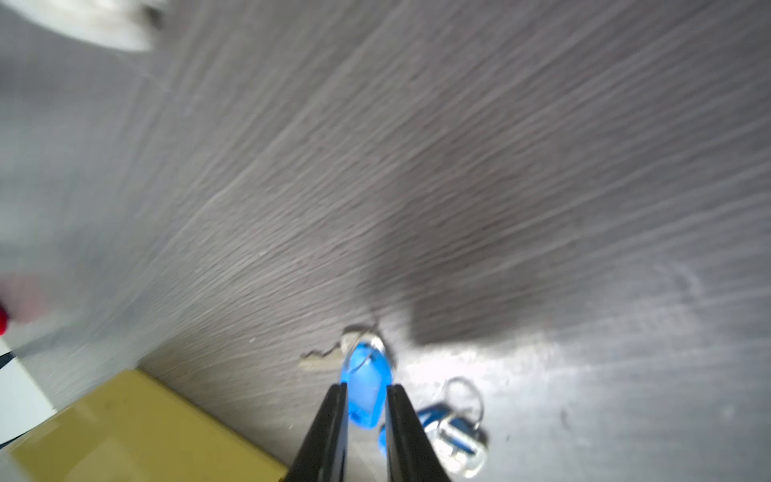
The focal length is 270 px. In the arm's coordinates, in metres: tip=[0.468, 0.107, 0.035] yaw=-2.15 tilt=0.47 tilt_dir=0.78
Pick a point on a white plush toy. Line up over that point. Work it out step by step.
White plush toy: at (116, 24)
Where the gripper would land: (395, 360)
Gap right in the image ≈ -0.098 m
Gap up in the image ≈ 0.113 m
Image right, in the arm's axes = (cos(yaw), sin(yaw)) = (cos(-2.15), sin(-2.15)) = (-0.547, -0.837)
Image up, in the arm's axes = (-sin(yaw), cos(yaw)) = (0.837, -0.547)
Move = gap right × image right + gap up × image up = -0.098 × (-0.547, -0.837) + 0.113 × (0.837, -0.547) = (0.148, 0.020) m
Goal = tip + move = (0.468, 0.107) + (0.148, 0.020) = (0.616, 0.127) m
Distance to move = √(0.148² + 0.020²) = 0.149 m
Lined up before the move (within 0.02 m)? 0.149 ≥ 0.02, so no
